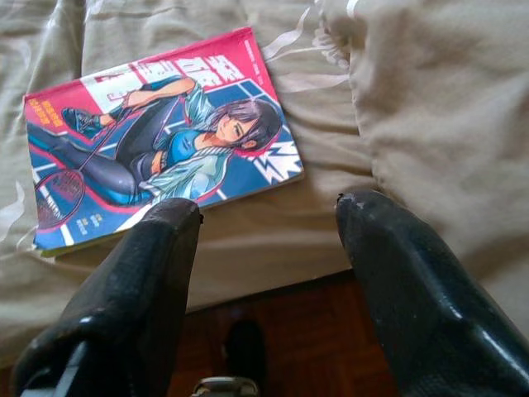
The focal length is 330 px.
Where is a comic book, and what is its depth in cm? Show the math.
Position in the image: (161, 132)
Opposite edges: (33, 177), (277, 101)
Size in the image = √((277 − 33)² + (177 − 101)²) = 256 px
Real size ≈ 20.2 cm
Depth = focal length × real size ÷ size in the image = 330 × 20.2 ÷ 256 = 26.0 cm
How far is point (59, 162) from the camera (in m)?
0.259
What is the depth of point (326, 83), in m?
0.261
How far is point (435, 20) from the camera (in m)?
0.178
